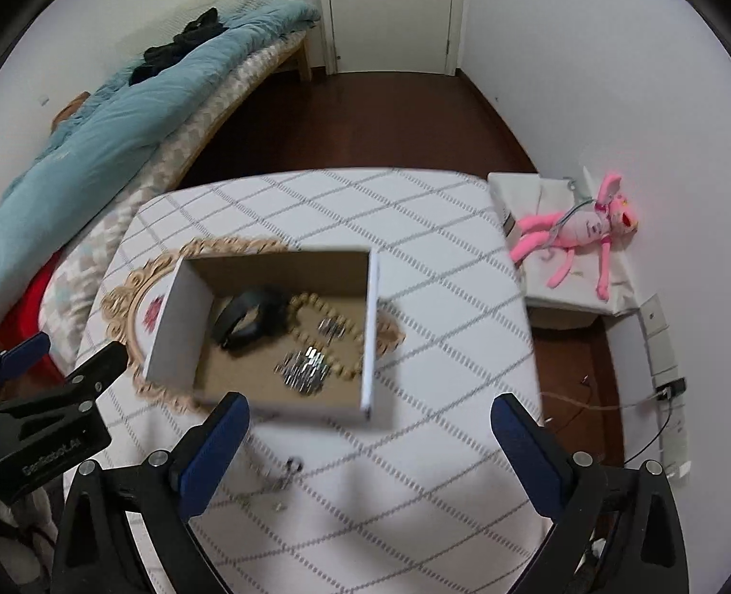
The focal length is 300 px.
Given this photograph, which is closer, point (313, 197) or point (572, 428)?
point (313, 197)

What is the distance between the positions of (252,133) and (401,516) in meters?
1.61

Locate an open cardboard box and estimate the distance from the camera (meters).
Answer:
[371,321], 0.193 meters

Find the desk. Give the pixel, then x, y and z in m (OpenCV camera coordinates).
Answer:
(419,488), at (0.043, 0.151, 0.196)

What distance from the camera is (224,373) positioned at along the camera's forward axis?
0.25 m

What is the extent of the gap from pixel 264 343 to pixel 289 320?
0.108 ft

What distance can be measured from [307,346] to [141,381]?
7.82 inches

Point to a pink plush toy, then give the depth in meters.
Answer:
(582, 224), 0.551 meters

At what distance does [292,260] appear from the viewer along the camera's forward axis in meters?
0.24

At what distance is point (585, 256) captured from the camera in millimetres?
595

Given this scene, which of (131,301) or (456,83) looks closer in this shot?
(131,301)

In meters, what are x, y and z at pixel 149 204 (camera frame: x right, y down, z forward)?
(-0.368, -0.162, 0.387)

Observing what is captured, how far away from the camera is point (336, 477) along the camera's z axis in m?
0.20

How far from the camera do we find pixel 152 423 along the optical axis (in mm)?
222

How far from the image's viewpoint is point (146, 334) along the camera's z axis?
10.67 inches

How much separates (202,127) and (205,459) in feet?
2.58

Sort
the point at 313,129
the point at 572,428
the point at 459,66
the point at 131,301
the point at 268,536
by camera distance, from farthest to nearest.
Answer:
the point at 459,66, the point at 313,129, the point at 572,428, the point at 131,301, the point at 268,536

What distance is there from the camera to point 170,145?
1.609ft

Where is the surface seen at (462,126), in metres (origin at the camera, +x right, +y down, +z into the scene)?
(0.476, -0.856, 1.243)

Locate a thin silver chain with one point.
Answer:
[280,479]

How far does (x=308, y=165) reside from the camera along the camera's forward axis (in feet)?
3.60
